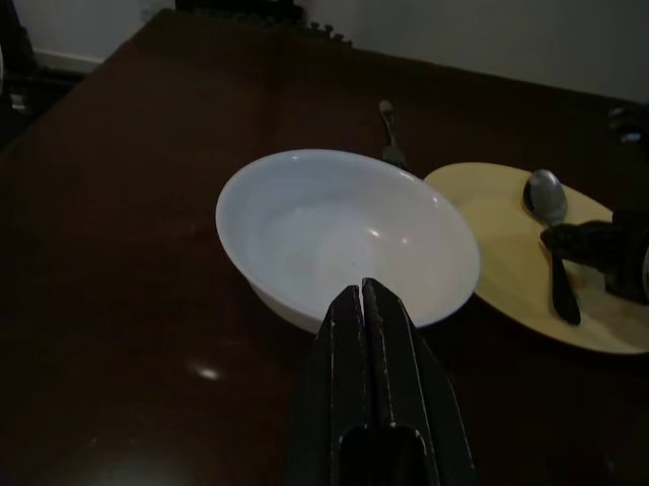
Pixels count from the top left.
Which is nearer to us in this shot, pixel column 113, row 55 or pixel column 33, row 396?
pixel column 33, row 396
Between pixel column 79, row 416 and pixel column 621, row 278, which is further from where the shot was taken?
pixel column 621, row 278
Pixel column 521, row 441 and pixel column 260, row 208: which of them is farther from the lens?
pixel column 260, row 208
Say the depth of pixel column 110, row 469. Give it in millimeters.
161
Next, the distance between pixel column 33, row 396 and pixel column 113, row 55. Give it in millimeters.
396
